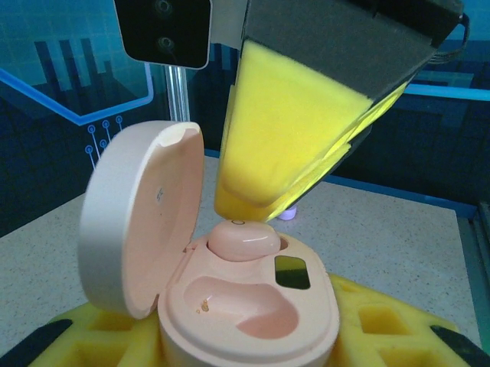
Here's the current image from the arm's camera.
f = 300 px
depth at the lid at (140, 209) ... 2 inches
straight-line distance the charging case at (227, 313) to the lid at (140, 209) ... 1 inch
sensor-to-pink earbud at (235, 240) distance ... 3 inches
